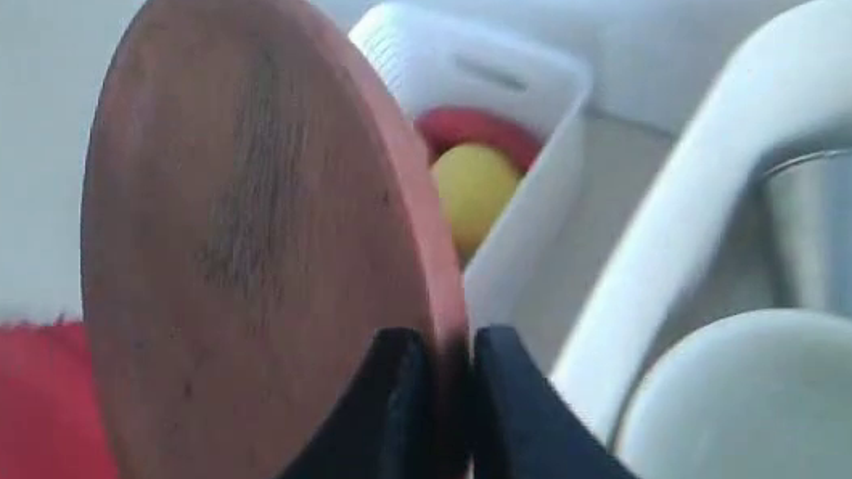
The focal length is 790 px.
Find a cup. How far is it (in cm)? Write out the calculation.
Position in the image: (836, 201)
Opposite edges: (835, 150), (837, 314)
Span in the image = √((837 − 835)² + (314 − 150)²) = 164 px
Real span ≈ 7.1 cm
Distance from the camera = focal length × real span / span in the image = 790 × 7.1 / 164 = 34.2 cm
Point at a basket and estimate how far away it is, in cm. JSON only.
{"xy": [436, 60], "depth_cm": 47.3}
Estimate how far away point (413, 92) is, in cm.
50.5
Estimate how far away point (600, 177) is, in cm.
46.4
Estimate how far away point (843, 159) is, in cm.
34.7
